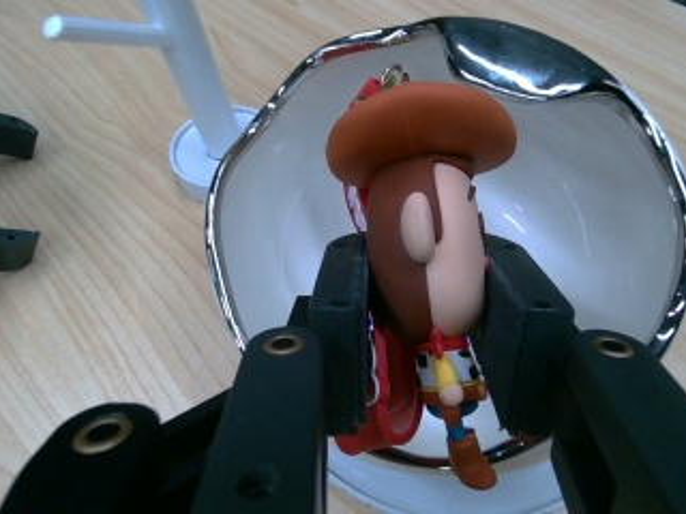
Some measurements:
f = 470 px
Query: Estimate how far from the lens the shiny metal bowl at [616, 138] is.
A: 6.2 cm
B: 11.9 cm
C: 22.8 cm
Result: B
Query: Quick one: the cowboy figurine at [427, 247] or the spot at pixel [646, 95], which is farther out from the camera?
A: the cowboy figurine at [427, 247]
B: the spot at pixel [646, 95]
Result: B
Query: So how far is the cowboy figurine at [427, 247] from the shiny metal bowl at [616, 138]?
A: 14.9 cm
B: 29.7 cm
C: 59.4 cm
D: 7.5 cm
Result: D
